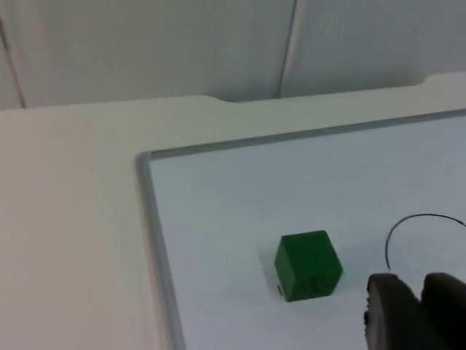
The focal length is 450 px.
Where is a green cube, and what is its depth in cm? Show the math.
Pixel: (309, 270)
Edge pixels: (303, 233), (313, 297)
Span in the image = sqrt((313 - 303)^2 + (297 - 233)^2) = 65 px
Real span: about 6.6 cm
Distance from the camera = focal length * real span / span in the image = 450 * 6.6 / 65 = 45.7 cm
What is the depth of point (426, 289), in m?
0.11
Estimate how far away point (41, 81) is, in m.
0.63
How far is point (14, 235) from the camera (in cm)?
49.2
